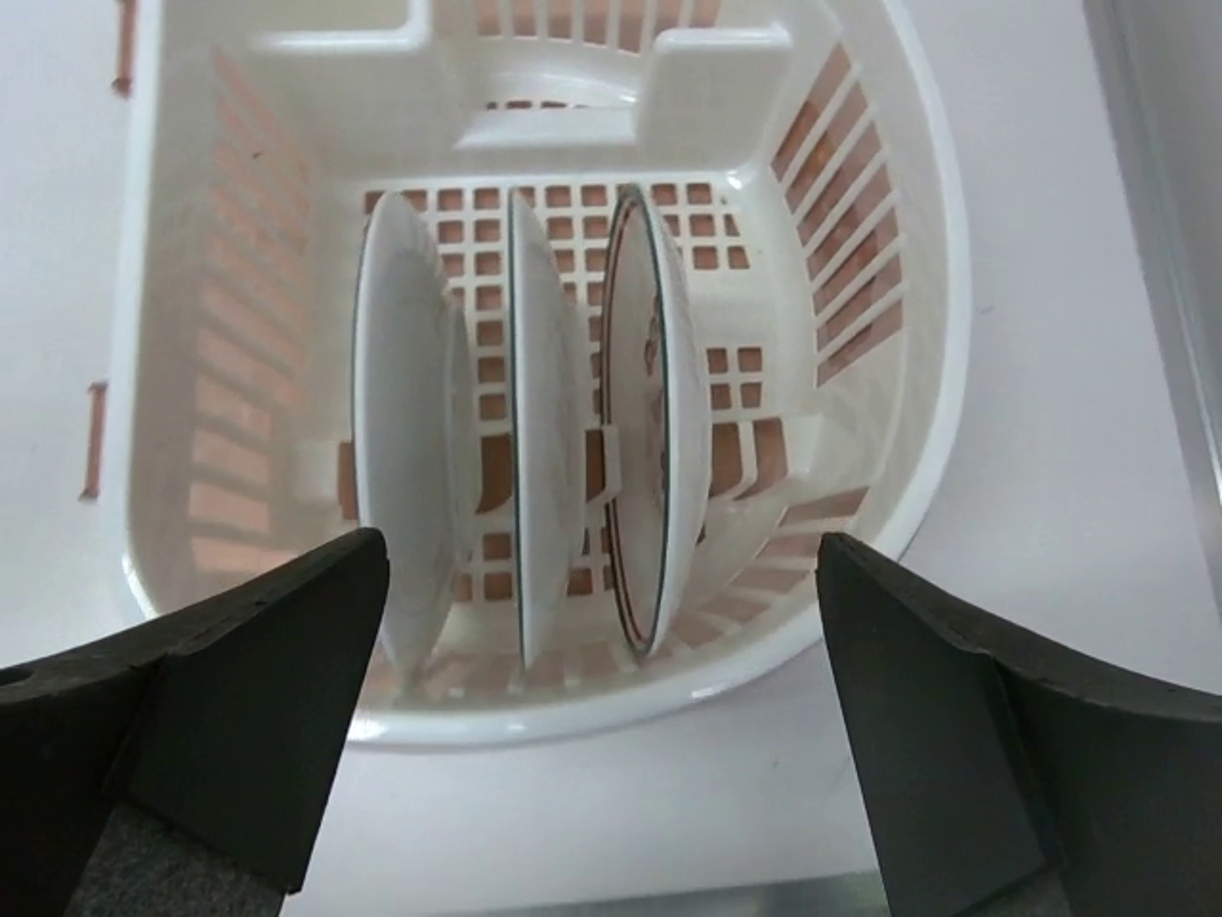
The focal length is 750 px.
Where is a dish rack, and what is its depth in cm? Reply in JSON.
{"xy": [783, 132], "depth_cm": 42.0}
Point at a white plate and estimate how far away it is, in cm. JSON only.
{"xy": [545, 381], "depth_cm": 23.6}
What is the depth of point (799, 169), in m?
0.416
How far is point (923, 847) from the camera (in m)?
0.096
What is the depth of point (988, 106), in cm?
50.4
